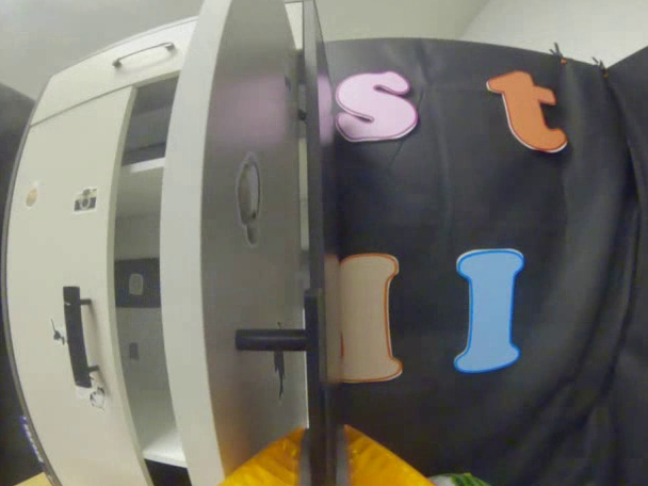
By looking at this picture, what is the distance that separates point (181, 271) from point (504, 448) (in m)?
0.922

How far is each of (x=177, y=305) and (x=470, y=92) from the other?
2.715ft

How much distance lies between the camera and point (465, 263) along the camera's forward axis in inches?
25.90

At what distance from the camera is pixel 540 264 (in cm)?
63.6

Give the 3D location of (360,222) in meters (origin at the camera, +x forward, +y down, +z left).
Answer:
(0.686, -0.049, -0.074)

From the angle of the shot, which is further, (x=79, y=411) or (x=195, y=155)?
(x=79, y=411)

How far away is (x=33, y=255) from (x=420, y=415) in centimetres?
82.3

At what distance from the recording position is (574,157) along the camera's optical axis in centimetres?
62.0

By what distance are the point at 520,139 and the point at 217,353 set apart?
0.796m

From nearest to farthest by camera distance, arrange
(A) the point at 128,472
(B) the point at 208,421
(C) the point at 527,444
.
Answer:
(B) the point at 208,421 → (A) the point at 128,472 → (C) the point at 527,444

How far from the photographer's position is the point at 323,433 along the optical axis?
0.365ft

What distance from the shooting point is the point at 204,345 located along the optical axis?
0.328 ft

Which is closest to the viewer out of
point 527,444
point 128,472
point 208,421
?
point 208,421

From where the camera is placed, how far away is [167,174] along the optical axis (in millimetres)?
110

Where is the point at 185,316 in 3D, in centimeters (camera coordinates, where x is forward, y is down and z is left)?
(10.1, 2.6, 4.5)

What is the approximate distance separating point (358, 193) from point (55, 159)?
1.838ft

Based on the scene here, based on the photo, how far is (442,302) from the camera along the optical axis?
2.172 ft

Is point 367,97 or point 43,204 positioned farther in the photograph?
point 367,97

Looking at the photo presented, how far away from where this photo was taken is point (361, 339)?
0.671m

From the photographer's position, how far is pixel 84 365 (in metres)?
0.313

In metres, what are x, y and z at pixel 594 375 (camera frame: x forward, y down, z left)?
(0.584, 0.339, -0.677)

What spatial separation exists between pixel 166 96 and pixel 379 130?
444mm

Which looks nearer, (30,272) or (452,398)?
(30,272)
